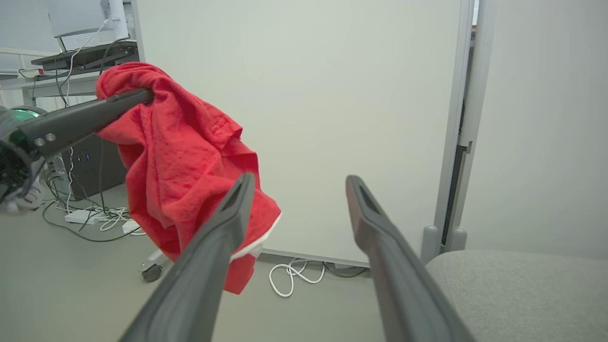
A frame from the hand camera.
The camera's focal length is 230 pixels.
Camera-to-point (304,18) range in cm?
62.2 cm

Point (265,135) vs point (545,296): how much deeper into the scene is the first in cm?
46.3 cm

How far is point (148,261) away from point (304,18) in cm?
97.3 cm

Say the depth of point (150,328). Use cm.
5.0 cm

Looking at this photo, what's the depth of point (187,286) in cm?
6.0 cm

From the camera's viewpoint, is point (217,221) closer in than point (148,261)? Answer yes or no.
yes

